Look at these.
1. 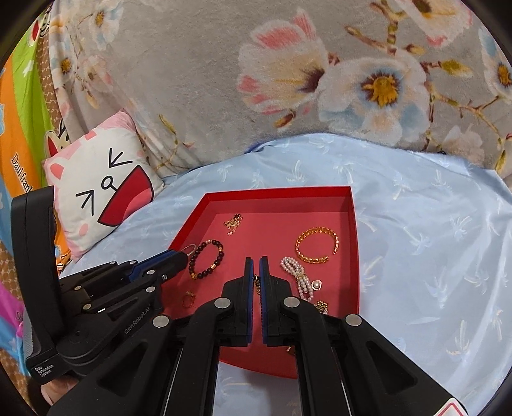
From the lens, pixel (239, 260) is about 27 centimeters away.
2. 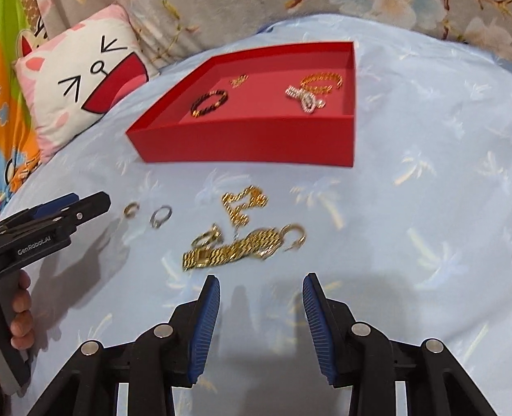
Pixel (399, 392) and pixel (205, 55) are 64 centimeters apart.
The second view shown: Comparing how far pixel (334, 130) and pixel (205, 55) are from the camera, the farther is pixel (205, 55).
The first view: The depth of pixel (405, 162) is 26 centimeters.
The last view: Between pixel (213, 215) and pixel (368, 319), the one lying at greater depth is pixel (213, 215).
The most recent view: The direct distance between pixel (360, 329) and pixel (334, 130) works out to 14 centimeters.
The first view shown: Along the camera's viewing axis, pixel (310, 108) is 32 centimeters out.
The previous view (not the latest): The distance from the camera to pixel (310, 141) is 35 centimeters.
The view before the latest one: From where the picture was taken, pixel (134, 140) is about 48 centimeters away.
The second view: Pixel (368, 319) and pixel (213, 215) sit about 14 centimeters from each other.
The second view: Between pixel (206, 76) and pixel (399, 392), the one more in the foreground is pixel (399, 392).
